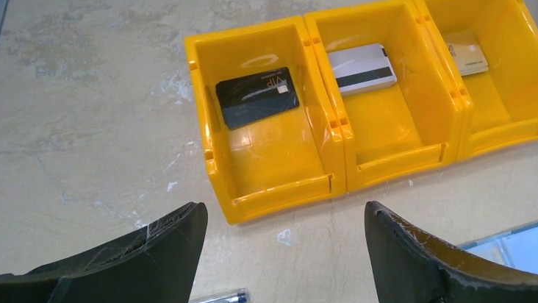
Operator: Scanning the image column by column from left to right, which do you reach first, the silver-grey striped card at (362, 68) or the tan card at (468, 58)?
Robot: the silver-grey striped card
Operator: Shifting my gaze from the tan card at (468, 58) to the black card at (259, 97) in this shot, do my eyes move right or left?
Robot: left
Operator: If this photo were mirrored top-to-bottom, would the black card at (259, 97) appear on the left or right of the silver-grey striped card at (362, 68)?
Robot: left
